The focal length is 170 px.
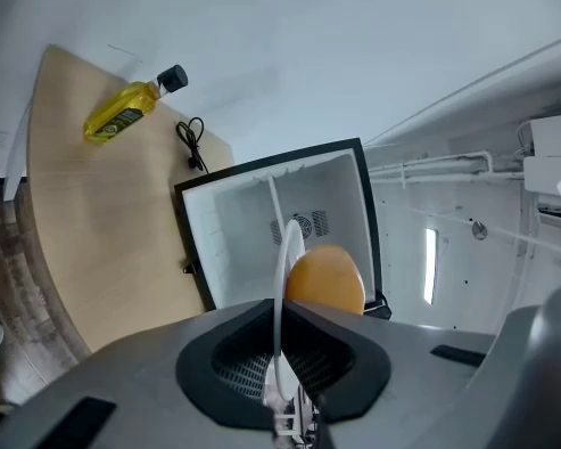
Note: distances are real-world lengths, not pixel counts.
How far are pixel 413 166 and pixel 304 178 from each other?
214.6 centimetres

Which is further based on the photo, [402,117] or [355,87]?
[402,117]

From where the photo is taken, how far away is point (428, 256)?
1.957m

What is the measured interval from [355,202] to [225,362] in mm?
386

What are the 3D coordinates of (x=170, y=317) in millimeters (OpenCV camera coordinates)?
(-223, 193, 290)

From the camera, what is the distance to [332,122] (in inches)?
36.77

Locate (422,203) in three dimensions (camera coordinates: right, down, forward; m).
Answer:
(2.633, -0.360, 2.665)

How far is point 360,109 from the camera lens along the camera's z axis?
787 mm

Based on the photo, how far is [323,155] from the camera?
1.118ft

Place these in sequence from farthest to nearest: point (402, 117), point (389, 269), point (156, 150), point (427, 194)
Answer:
point (389, 269) → point (427, 194) → point (402, 117) → point (156, 150)

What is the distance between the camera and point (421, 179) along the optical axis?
5.865 feet

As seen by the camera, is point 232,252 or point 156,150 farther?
point 232,252

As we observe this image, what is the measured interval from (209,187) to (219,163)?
43.3 cm

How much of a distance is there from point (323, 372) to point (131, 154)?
42.8 cm

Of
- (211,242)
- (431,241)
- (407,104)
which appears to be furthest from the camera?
(431,241)

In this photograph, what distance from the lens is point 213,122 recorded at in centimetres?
60.2

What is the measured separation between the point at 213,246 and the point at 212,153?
44.2cm

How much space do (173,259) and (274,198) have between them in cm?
27.5

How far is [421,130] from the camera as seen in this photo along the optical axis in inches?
57.52

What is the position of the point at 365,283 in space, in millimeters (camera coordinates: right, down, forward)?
(215, 149, 401)

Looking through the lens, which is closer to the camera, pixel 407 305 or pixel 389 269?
pixel 407 305

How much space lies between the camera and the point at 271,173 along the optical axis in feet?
1.251

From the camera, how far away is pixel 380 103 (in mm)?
716
